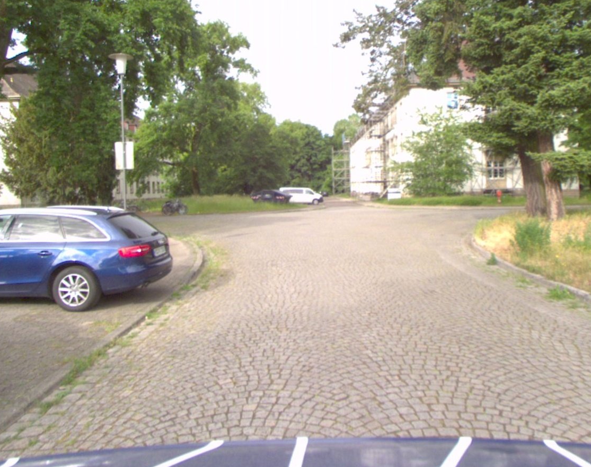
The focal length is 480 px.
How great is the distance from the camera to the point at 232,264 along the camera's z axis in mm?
11866

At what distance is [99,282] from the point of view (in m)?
6.74

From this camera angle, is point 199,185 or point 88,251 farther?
point 199,185

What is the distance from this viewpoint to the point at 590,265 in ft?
26.8

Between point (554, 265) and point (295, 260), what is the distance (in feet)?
18.3

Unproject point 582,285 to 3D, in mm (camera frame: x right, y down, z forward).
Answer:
(4496, 799, 7537)

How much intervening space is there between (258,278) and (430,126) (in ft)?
139

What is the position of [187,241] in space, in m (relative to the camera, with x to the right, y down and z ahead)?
(-3.96, 0.25, 18.05)

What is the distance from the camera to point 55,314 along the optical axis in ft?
24.1

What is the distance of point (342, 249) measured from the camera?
1341 centimetres

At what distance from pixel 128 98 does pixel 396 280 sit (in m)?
24.9

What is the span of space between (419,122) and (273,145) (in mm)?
34294

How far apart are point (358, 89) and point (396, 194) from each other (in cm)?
3113

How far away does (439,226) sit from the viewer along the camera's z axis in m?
21.0

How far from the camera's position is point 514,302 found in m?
7.34

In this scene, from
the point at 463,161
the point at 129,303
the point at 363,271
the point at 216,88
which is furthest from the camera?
the point at 216,88

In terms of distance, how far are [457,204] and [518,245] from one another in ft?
97.2

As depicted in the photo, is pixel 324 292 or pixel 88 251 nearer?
pixel 88 251

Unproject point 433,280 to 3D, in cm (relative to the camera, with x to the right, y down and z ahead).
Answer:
(258, 85, 900)

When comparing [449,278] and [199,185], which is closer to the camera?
[449,278]

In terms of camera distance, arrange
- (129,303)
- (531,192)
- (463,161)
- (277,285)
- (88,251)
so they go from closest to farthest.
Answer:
(88,251)
(129,303)
(277,285)
(531,192)
(463,161)

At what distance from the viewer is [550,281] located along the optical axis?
26.7 ft

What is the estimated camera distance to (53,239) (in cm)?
791
